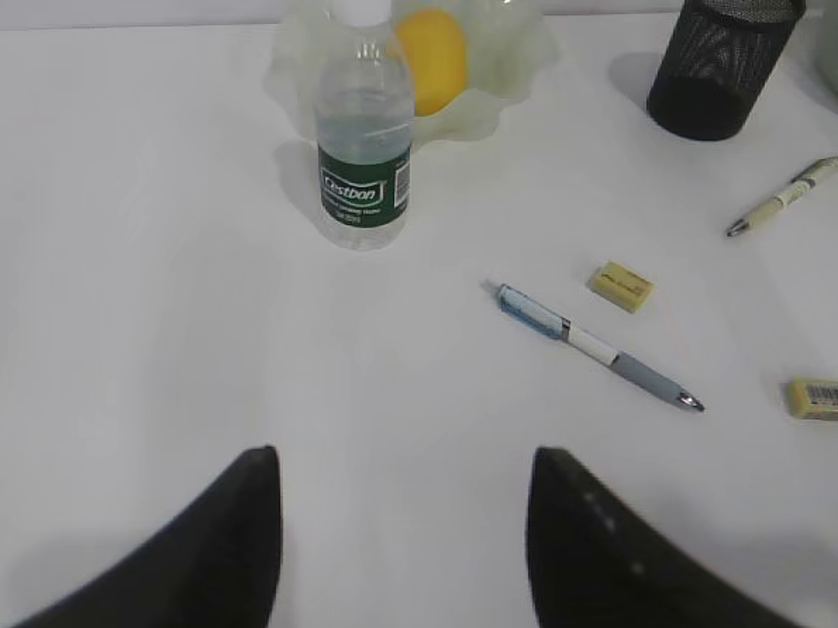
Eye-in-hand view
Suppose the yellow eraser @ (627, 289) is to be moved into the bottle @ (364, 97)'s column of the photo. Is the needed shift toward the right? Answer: no
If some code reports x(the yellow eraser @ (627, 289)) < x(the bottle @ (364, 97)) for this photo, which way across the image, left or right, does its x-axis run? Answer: left
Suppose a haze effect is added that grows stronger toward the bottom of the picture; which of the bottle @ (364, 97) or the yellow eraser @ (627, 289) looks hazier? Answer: the yellow eraser
